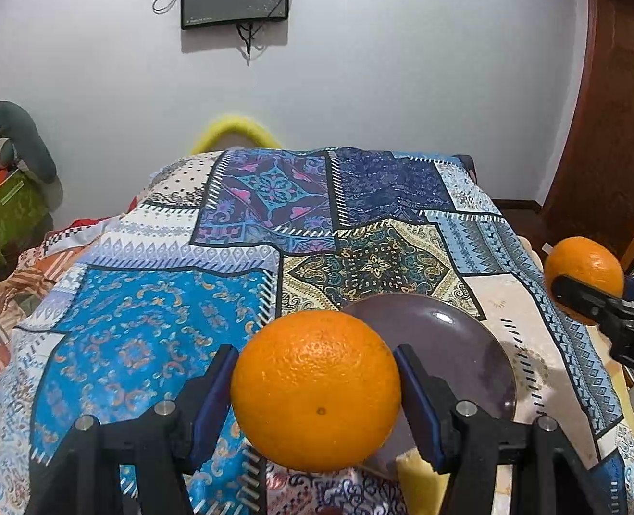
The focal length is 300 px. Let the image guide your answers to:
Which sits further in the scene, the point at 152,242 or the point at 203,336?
the point at 152,242

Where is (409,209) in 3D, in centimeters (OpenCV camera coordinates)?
(14.5, -7.7, 44.3)

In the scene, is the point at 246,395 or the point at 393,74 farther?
the point at 393,74

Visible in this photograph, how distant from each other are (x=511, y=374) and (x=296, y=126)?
1200 millimetres

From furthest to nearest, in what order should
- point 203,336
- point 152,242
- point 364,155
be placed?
point 364,155 → point 152,242 → point 203,336

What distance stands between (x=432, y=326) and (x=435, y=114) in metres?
1.325

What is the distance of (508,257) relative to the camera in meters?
0.401

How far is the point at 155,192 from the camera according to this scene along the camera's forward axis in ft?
1.276

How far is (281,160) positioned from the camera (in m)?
0.514

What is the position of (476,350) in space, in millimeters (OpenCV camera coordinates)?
(159, 90, 252)

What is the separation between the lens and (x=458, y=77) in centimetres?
112.5

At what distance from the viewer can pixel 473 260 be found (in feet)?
1.269

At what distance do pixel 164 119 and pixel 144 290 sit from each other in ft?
3.396

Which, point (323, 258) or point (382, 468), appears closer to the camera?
point (382, 468)

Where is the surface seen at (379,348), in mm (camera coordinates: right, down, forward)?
(21, 31, 96)

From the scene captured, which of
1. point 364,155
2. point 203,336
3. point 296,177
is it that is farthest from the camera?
point 364,155

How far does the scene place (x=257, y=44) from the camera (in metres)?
0.913

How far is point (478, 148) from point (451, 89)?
0.413m

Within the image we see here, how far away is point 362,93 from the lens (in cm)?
113.0

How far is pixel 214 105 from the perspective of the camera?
3.379 feet

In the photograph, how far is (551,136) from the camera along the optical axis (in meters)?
1.430

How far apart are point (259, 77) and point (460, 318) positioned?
3.713ft

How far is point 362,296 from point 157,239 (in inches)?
10.79
